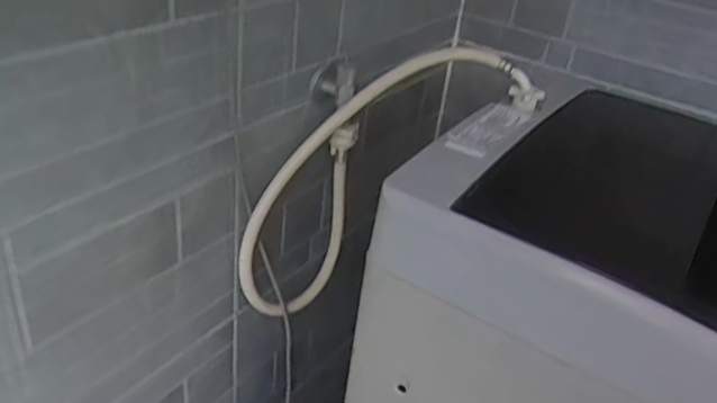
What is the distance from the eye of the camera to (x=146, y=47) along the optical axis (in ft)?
2.044

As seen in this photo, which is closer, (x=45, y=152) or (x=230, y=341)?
(x=45, y=152)

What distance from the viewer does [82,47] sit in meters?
0.562

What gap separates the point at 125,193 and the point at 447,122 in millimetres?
762

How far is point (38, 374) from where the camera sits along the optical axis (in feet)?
2.142

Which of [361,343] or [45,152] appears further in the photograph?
[361,343]

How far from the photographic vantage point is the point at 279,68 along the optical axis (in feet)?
2.648

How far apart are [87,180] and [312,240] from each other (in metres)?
0.471

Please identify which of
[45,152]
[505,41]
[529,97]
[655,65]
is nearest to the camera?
[45,152]

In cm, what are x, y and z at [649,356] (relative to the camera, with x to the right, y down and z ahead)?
(24.1, 12.8, 53.5)

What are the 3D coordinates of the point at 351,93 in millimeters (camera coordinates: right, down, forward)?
(-10, -145, 873)

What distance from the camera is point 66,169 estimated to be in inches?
23.65

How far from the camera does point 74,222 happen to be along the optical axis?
2.074ft

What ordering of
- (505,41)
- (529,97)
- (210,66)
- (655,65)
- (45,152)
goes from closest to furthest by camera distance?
(45,152)
(210,66)
(529,97)
(655,65)
(505,41)

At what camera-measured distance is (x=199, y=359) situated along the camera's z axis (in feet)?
3.008

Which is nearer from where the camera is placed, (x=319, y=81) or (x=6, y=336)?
(x=6, y=336)

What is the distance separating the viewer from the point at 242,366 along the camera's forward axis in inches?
41.52

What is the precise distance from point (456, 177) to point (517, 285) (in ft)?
0.603

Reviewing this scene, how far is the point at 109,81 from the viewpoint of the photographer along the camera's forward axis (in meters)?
0.601

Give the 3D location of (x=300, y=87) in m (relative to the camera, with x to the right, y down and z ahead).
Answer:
(-0.076, -0.151, 0.852)

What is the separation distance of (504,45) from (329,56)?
44.2 cm

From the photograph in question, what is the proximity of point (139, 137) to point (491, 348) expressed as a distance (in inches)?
16.16

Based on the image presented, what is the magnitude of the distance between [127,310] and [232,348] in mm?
279
